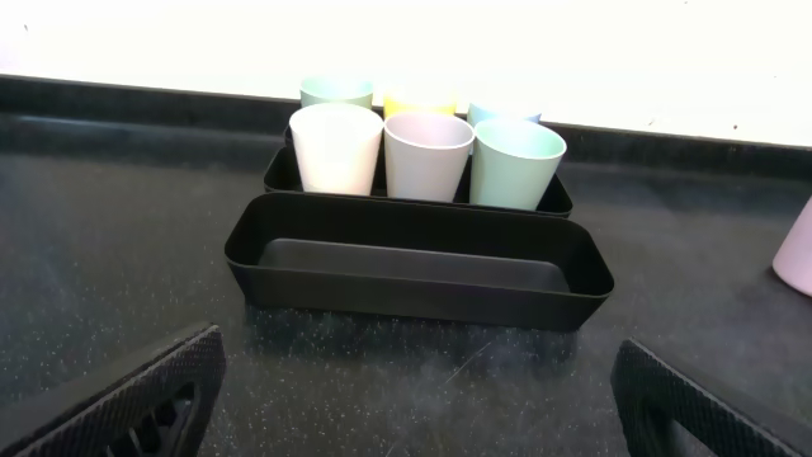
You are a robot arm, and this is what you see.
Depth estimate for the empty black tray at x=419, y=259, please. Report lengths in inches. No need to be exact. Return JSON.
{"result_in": 14}

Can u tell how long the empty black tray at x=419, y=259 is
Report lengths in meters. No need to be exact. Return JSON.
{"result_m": 0.28}

